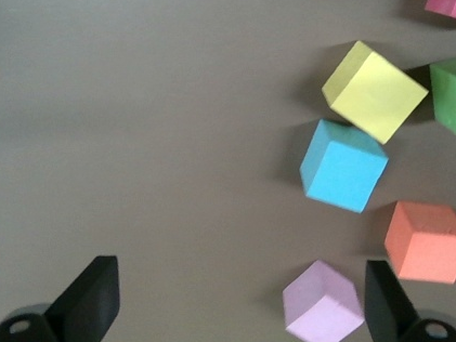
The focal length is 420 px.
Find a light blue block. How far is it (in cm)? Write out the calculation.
Position in the image: (343, 163)
Opposite edges: (306, 152), (377, 181)
Size in pixels = √((377 - 306)² + (181 - 152)²) = 77 px
Real size ≈ 7.7 cm
Depth = focal length · real size / size in pixels = 420 · 7.7 / 77 = 42.0 cm
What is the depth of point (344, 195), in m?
0.401
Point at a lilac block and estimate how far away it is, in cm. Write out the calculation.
Position in the image: (322, 301)
Opposite edges: (291, 334), (350, 282)
Size in pixels = √((350 - 291)² + (334 - 282)²) = 79 px
Real size ≈ 9.2 cm
Depth = focal length · real size / size in pixels = 420 · 9.2 / 79 = 48.9 cm
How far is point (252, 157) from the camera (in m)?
0.451
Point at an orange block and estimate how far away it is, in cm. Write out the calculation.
Position in the image: (428, 239)
Opposite edges: (424, 279), (431, 205)
Size in pixels = √((431 - 424)² + (279 - 205)²) = 74 px
Real size ≈ 8.0 cm
Depth = focal length · real size / size in pixels = 420 · 8.0 / 74 = 45.4 cm
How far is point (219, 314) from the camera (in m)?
0.529
